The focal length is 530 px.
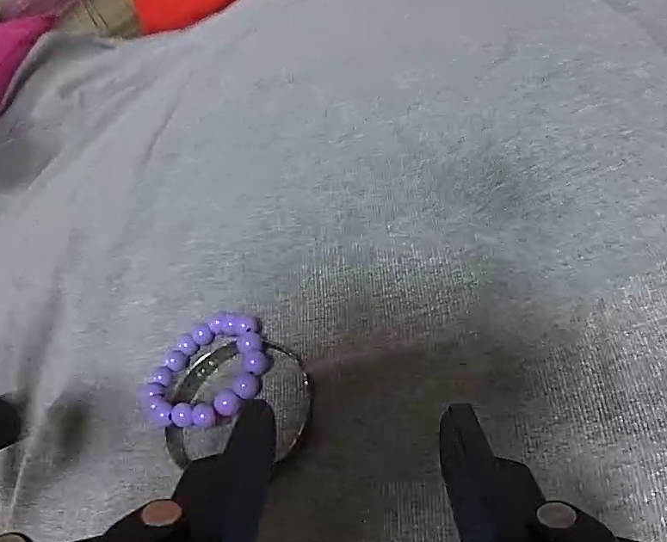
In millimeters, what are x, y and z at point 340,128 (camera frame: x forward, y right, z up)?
(274, 3, 75)

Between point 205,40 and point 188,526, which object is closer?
point 188,526

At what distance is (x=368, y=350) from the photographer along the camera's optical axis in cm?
18.4

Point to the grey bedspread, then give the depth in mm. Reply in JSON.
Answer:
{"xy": [558, 204], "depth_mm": 183}

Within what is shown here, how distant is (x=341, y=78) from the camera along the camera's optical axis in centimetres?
30.7

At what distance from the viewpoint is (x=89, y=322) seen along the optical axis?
0.28 metres

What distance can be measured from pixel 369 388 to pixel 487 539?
99mm

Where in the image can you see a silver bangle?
[300,402]

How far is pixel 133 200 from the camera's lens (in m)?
0.34

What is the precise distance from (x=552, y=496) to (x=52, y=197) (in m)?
0.48

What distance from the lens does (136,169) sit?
0.37 metres

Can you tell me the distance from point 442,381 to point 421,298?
3.5 cm

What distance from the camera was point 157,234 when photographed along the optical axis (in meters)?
0.29

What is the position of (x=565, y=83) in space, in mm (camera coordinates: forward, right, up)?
(218, 107, 87)

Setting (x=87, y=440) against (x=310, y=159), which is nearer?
(x=87, y=440)

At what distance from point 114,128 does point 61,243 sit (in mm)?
159

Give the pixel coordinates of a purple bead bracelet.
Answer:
[223, 329]

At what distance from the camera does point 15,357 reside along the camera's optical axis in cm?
30.6

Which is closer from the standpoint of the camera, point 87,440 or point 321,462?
point 321,462

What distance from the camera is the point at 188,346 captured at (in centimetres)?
21.9
